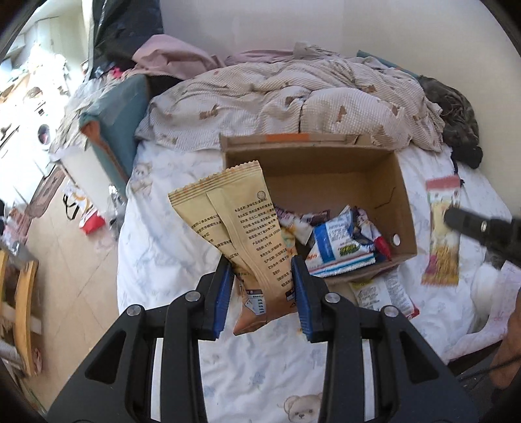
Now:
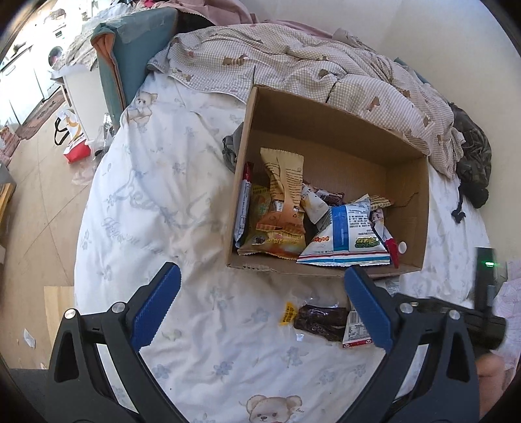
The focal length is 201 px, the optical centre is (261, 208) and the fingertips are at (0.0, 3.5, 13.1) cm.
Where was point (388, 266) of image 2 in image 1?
[378, 263]
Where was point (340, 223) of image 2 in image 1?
[323, 239]
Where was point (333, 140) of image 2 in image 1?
[306, 168]
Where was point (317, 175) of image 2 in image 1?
[302, 201]
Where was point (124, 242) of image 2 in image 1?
[158, 295]
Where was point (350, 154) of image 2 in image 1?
[327, 173]
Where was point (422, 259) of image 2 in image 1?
[415, 245]
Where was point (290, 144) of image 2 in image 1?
[272, 183]
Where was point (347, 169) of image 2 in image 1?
[327, 186]
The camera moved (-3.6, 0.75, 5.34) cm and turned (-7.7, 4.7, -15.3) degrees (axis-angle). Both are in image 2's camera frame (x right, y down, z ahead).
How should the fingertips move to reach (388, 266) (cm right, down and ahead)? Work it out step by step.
Same point in image 1: (378, 263)
Lens distortion: too large to triangulate
Depth by eye: about 23.0 cm
Right of the camera: about 17.6 cm
Down from the camera: about 8.1 cm
Offset = (right, down, depth) - fingertips = (17.6, 8.1, 23.0) - (0.0, 3.5, 13.1) = (17.6, 4.6, 9.9) cm
If I closed now, would that point be between the fingertips? no
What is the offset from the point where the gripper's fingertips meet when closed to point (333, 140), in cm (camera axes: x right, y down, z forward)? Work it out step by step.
Same point in image 1: (306, 168)
Lens distortion: too large to triangulate
Depth by eye: about 27.3 cm
Right of the camera: about 10.7 cm
Down from the camera: about -10.2 cm
Offset = (right, down, depth) - fingertips = (10.7, -10.2, 27.3) - (0.0, 3.5, 13.1) = (10.7, -13.7, 14.2) cm
If I closed now, would that point be between the fingertips? no
